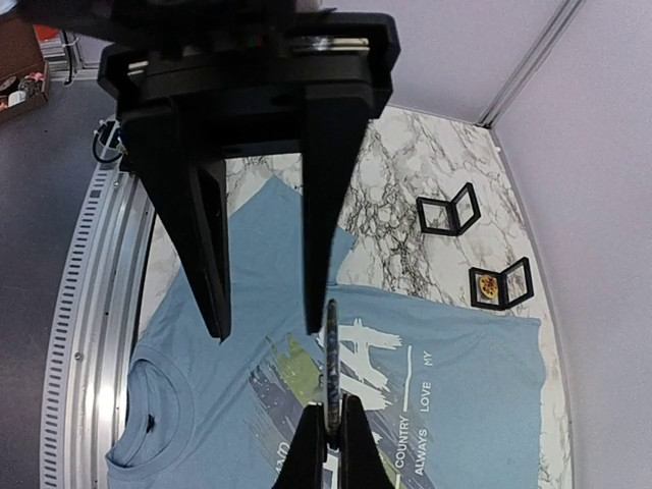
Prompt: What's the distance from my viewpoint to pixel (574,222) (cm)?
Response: It's roughly 55.9 centimeters from the lens.

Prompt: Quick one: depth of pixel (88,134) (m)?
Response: 0.531 meters, roughly.

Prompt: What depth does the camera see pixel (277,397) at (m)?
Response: I'd estimate 0.411 meters.

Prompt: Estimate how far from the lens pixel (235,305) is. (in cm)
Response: It's about 45.5 centimeters away.

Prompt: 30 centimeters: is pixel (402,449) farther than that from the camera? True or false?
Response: true

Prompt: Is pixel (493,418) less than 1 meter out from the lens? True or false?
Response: true

